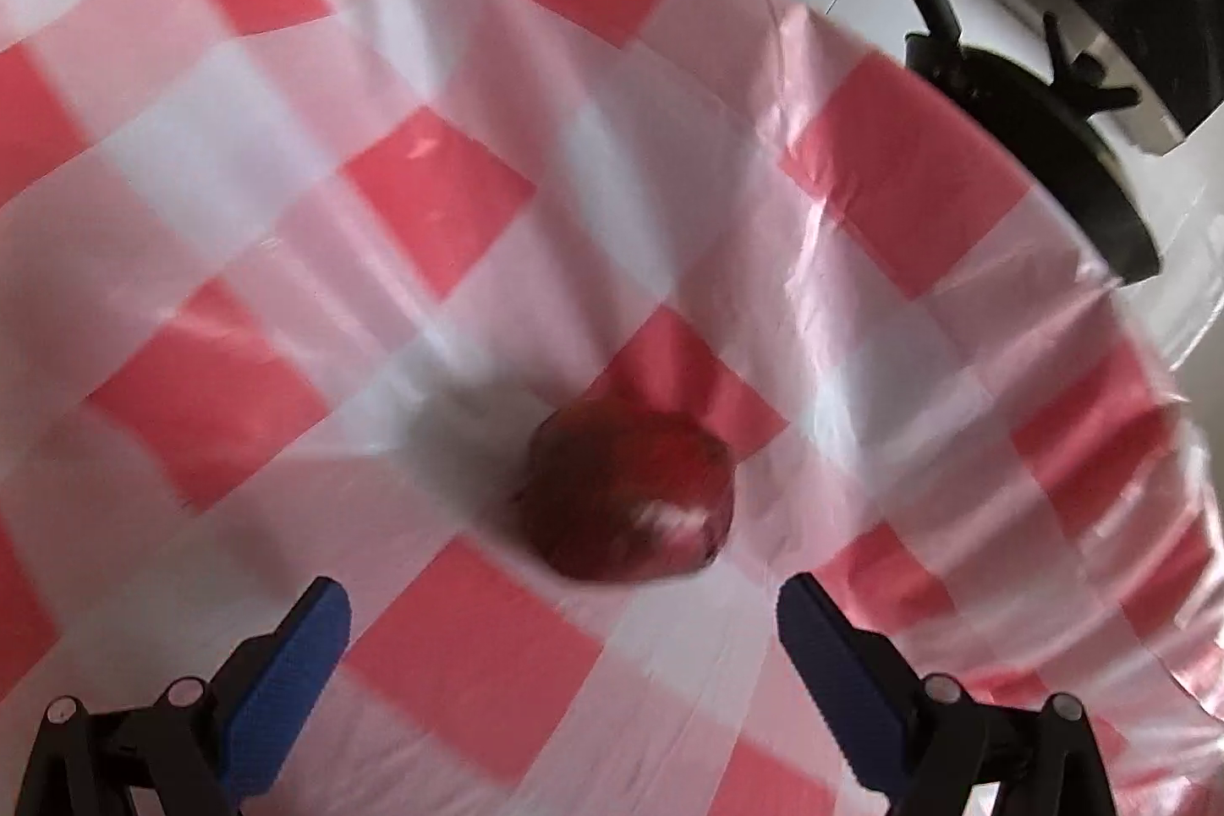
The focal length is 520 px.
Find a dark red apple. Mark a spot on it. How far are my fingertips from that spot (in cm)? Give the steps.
Where the fingertips would meet: pixel (565, 571), depth ≈ 13.1 cm
Dark red apple: pixel (629, 497), depth ≈ 13.3 cm
Ahead = object depth − fingertip depth = 13.3 − 13.1 = 0.2 cm
Right of the fingertips ≈ 1.7 cm
Down from the fingertips ≈ -1.9 cm
Distance = √(ahead² + right² + down²) = √(0.2² + 1.7² + (-1.9)²) = 2.6 cm
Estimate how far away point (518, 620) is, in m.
0.145
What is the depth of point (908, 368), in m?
0.132
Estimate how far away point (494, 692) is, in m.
0.128
